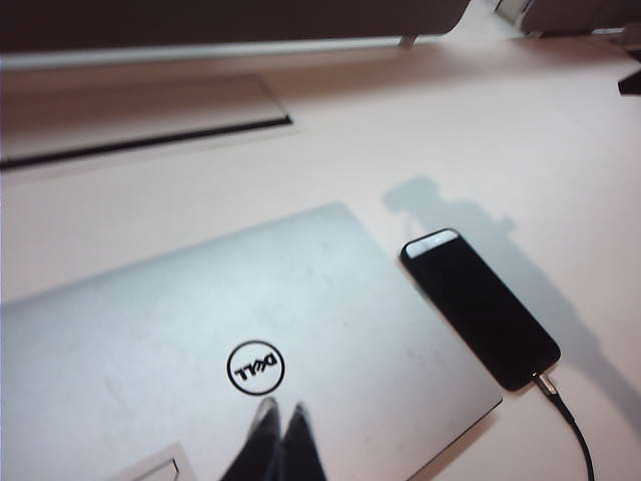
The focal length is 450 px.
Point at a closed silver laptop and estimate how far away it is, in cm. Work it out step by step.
Position in the image: (200, 342)
Opposite edges: (7, 343), (462, 343)
Span in the image = 462 - 7 = 455 px
Physical span ≈ 32.7 cm
Depth = focal length · physical span / span in the image = 450 · 32.7 / 455 = 32.3 cm
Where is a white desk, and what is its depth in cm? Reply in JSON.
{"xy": [451, 131], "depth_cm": 63.9}
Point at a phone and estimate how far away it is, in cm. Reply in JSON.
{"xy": [481, 310], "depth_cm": 41.6}
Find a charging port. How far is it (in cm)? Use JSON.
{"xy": [536, 377], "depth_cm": 39.7}
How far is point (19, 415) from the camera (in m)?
0.258
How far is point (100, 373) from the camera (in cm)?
28.5
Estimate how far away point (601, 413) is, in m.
0.397
